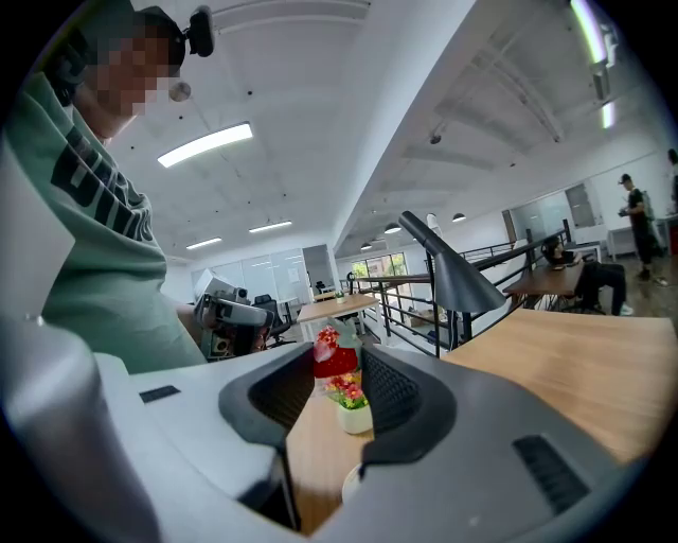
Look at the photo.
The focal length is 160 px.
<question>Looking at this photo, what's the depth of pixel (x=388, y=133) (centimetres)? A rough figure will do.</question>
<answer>109 centimetres or so.</answer>
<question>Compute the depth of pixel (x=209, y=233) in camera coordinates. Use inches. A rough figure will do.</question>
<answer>The depth is 186 inches.</answer>
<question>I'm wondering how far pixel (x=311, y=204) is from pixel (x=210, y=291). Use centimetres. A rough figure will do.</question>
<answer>Best guess: 536 centimetres.</answer>
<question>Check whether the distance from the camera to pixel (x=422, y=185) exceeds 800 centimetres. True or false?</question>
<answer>False.</answer>
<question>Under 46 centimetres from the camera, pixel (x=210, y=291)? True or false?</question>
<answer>True.</answer>
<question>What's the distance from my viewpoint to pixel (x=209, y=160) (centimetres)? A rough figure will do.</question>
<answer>Depth: 218 centimetres.</answer>
